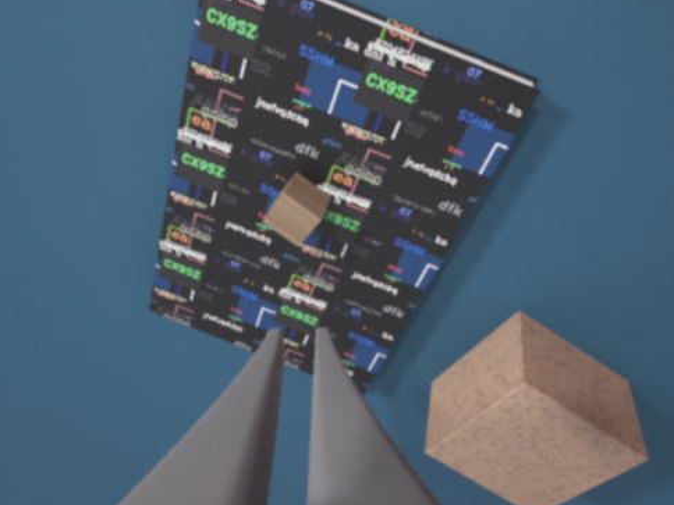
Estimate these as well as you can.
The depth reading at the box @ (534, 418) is 11 inches.
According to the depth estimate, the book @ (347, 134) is 10 inches from the camera.
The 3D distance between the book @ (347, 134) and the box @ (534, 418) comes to 6 inches.
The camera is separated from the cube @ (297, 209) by 10 inches.
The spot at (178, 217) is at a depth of 12 inches.
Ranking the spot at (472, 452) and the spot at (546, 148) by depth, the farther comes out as the spot at (472, 452).
